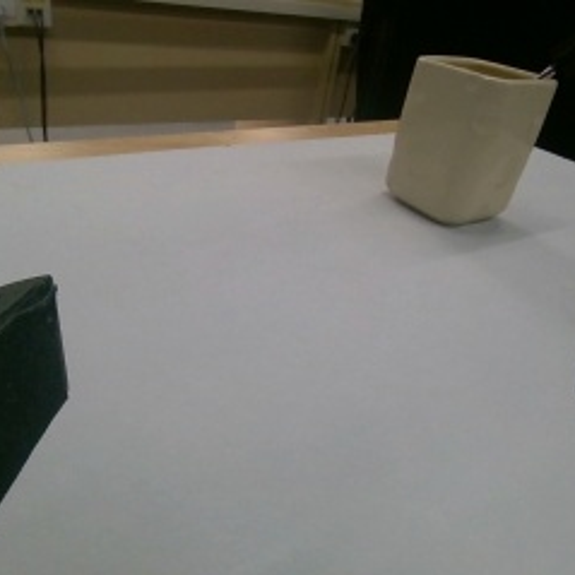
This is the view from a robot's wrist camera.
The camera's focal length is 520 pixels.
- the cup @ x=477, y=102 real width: 9.5 centimeters
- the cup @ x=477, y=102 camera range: 34.4 centimeters
